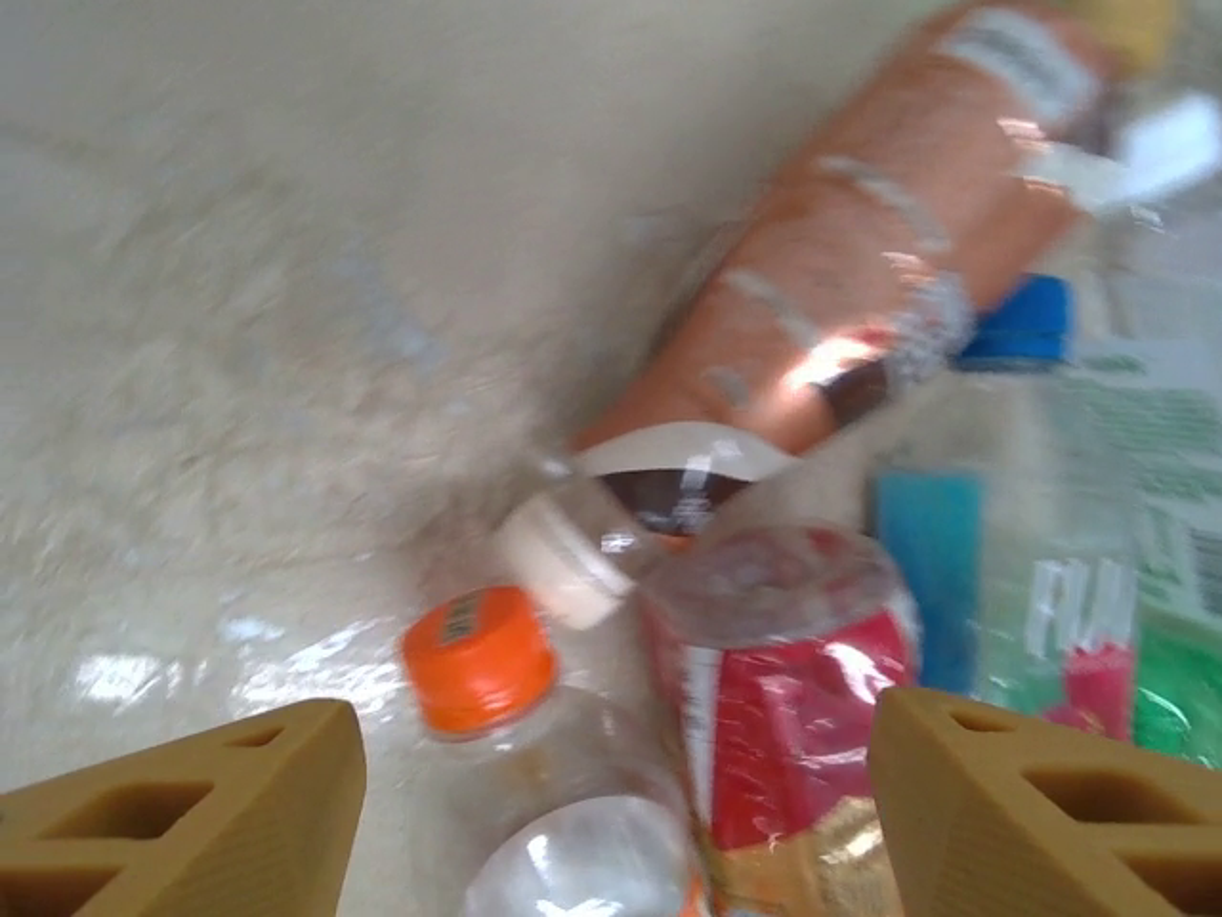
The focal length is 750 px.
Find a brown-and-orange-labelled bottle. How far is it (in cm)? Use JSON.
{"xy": [913, 211], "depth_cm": 14.8}
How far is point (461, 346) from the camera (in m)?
0.179
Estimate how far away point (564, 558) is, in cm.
16.3
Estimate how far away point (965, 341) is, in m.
0.193
